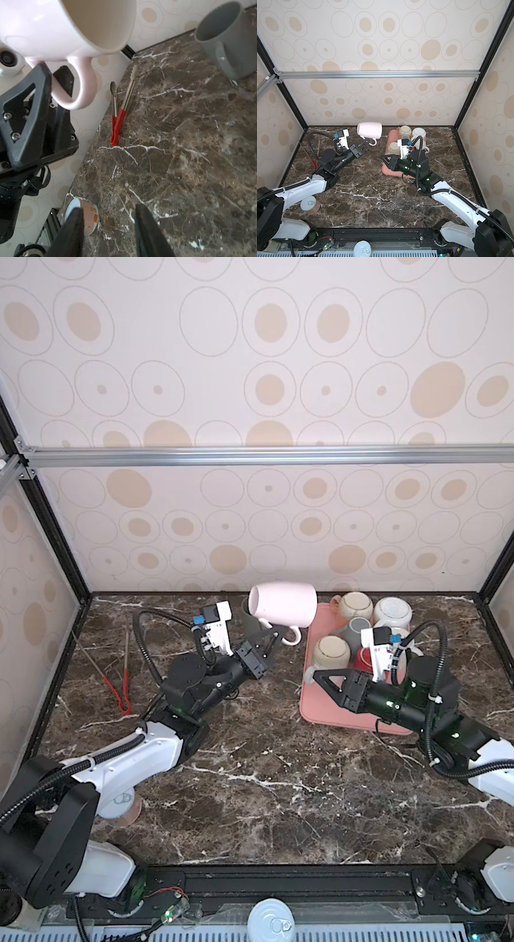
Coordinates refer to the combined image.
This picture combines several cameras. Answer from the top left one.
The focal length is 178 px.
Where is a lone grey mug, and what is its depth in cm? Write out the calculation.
Pixel: (232, 41)
Edges: (211, 11), (249, 74)
Span in the image = √((249 - 211)² + (74 - 11)²) = 74 px
Actual span ≈ 13.4 cm
Depth = focal length · actual span / span in the image = 178 · 13.4 / 74 = 32.2 cm
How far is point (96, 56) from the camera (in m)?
0.113
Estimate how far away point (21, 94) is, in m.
0.154
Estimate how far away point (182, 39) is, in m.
0.568
